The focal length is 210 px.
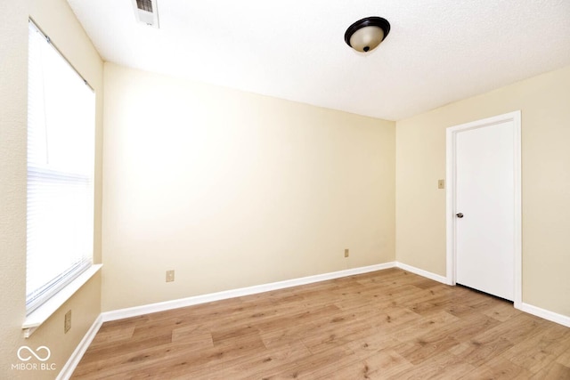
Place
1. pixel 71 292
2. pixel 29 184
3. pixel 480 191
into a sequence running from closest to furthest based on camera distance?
pixel 29 184 → pixel 71 292 → pixel 480 191

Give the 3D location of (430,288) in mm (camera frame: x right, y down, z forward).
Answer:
(1985, 1348, 2926)

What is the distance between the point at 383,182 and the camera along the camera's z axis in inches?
148

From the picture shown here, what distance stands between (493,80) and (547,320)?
260cm

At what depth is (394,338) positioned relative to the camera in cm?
192

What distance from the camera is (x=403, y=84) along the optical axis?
2551 millimetres

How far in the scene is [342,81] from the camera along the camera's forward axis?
248 cm

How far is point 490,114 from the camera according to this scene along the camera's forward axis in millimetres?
2686

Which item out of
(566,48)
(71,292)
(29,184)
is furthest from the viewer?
(566,48)

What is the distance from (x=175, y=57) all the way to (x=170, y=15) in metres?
0.53

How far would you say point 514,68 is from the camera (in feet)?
7.14

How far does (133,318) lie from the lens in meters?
2.19

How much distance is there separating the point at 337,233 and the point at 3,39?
3.44 m

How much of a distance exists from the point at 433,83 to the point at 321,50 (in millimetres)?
1523

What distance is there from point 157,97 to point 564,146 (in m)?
4.22

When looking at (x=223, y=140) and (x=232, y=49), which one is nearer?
(x=232, y=49)

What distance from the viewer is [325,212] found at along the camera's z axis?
327 cm

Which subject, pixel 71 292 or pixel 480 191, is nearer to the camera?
pixel 71 292

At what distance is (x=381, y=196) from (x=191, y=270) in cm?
314

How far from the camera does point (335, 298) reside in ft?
8.73

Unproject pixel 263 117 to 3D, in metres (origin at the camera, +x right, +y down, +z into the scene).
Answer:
(-0.29, -0.97, 2.84)

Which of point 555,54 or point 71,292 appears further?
point 555,54

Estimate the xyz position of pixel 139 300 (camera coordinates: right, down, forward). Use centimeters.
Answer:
(-153, 116, 225)
